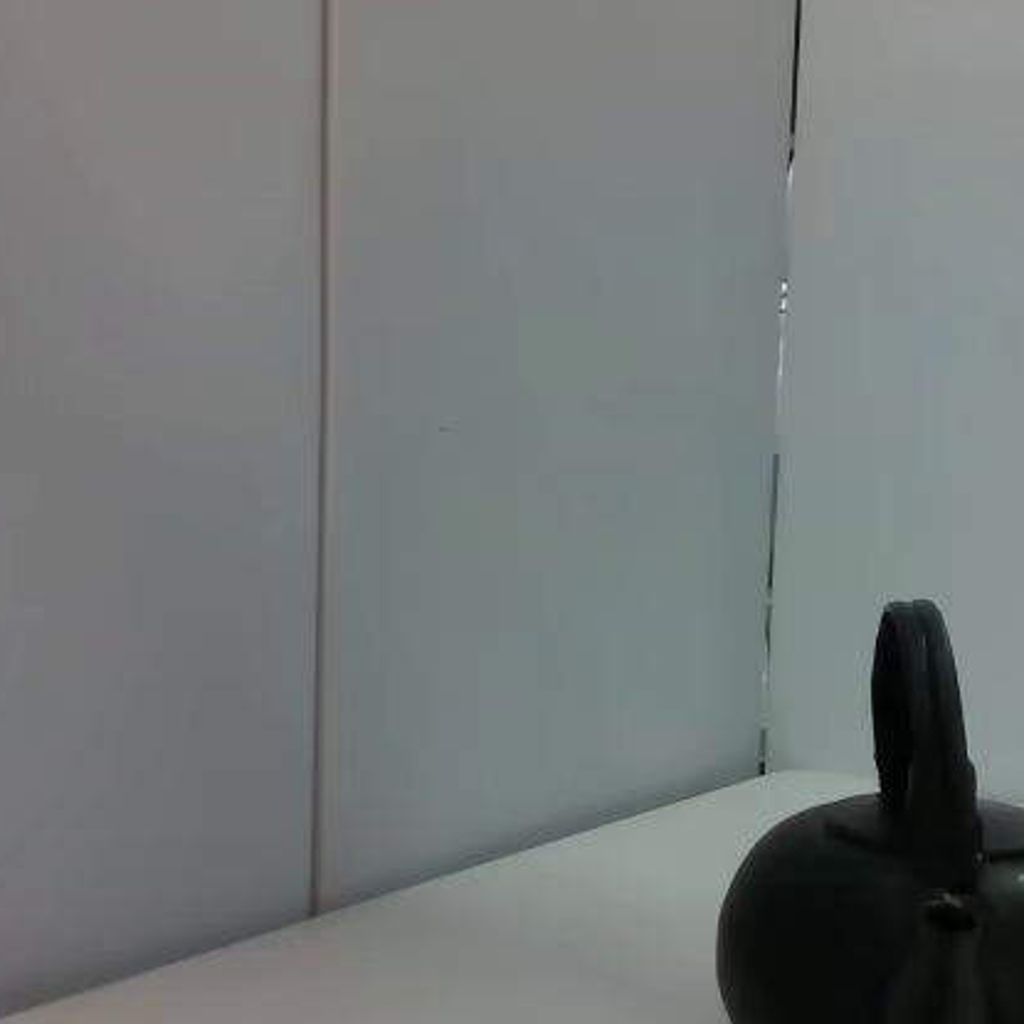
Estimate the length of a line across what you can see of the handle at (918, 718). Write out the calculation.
Physical span ≈ 7.9 cm
Edge pixels: (902, 604), (940, 873)
Span in pixels = √((940 − 902)² + (873 − 604)²) = 272 px
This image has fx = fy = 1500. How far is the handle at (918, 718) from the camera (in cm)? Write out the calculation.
Depth = focal length × physical span / span in pixels = 1500 × 7.9 / 272 = 43.6 cm
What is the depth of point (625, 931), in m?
0.630
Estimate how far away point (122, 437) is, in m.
0.543
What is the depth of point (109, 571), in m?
0.546
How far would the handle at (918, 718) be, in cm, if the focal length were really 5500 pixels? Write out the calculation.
Depth = focal length × physical span / span in pixels = 5500 × 7.9 / 272 = 159.7 cm
